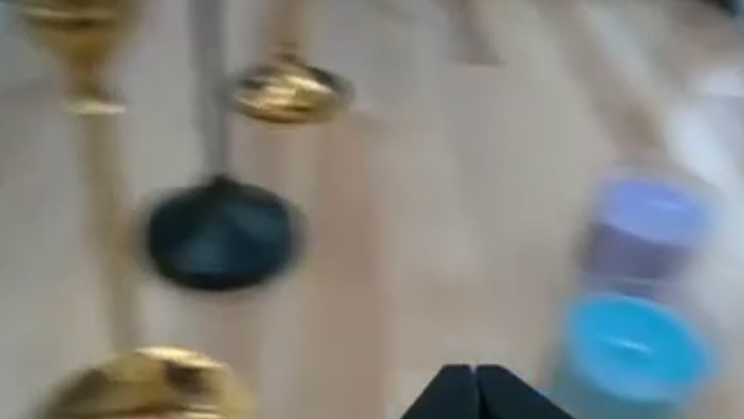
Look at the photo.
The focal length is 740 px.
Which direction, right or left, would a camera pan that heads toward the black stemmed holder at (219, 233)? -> left
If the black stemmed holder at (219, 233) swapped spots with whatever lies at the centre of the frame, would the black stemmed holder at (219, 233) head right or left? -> right
